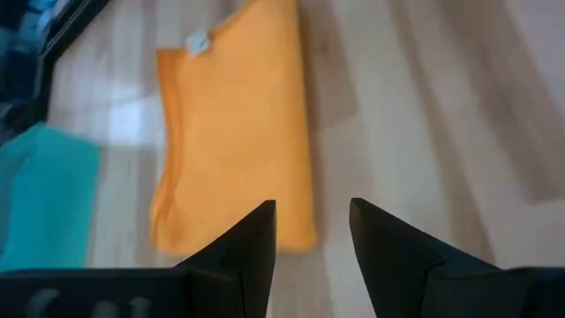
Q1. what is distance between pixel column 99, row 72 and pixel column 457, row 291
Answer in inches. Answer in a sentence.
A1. The vector from pixel column 99, row 72 to pixel column 457, row 291 has a length of 22.9in.

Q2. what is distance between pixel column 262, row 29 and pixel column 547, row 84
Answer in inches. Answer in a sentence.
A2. The vector from pixel column 262, row 29 to pixel column 547, row 84 has a length of 7.5in.

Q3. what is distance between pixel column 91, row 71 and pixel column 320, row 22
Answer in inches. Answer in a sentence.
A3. The vector from pixel column 91, row 71 to pixel column 320, row 22 has a length of 18.3in.

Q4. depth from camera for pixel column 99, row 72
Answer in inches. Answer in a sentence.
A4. From the viewpoint of this photo, pixel column 99, row 72 is 19.0in away.

